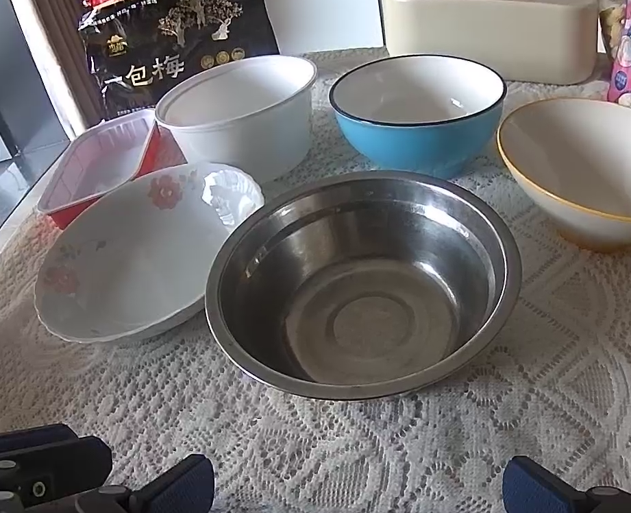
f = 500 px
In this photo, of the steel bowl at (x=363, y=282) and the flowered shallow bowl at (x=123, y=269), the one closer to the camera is the steel bowl.
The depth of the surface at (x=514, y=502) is 4.4 inches.
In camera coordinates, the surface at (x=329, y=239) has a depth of 13.5 inches.
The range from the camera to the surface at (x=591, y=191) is 14.3 inches.
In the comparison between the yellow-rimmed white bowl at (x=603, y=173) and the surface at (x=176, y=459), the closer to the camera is the surface at (x=176, y=459).
